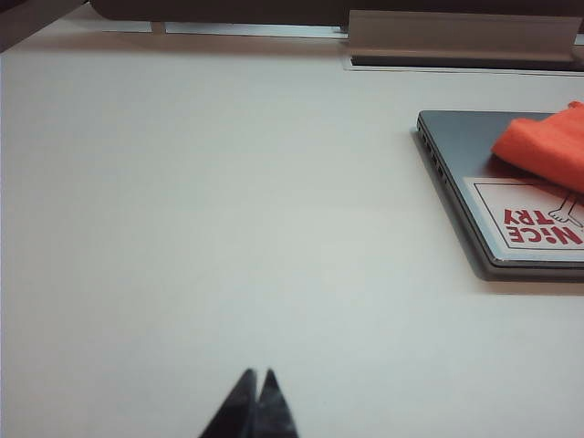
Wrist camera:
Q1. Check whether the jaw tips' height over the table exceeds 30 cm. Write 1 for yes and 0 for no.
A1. 0

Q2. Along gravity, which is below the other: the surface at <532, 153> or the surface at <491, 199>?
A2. The surface at <491, 199>

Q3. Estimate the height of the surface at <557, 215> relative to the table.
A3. 2.0 cm

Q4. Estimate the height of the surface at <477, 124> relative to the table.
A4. 2.2 cm

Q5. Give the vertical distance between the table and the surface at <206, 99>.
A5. 0.0 cm

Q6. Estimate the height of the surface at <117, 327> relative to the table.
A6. 0.0 cm

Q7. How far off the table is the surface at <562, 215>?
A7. 2.0 cm

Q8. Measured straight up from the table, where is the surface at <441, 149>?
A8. 2.1 cm

